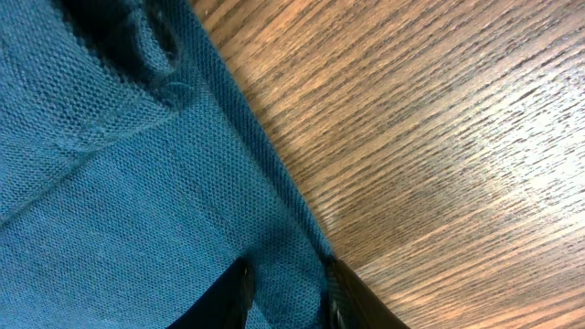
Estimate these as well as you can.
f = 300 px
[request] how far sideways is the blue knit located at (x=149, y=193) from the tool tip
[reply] Left: 4.4 cm
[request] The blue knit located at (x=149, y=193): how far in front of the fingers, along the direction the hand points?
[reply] 0.8 cm
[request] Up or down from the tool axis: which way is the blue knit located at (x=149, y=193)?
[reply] Up
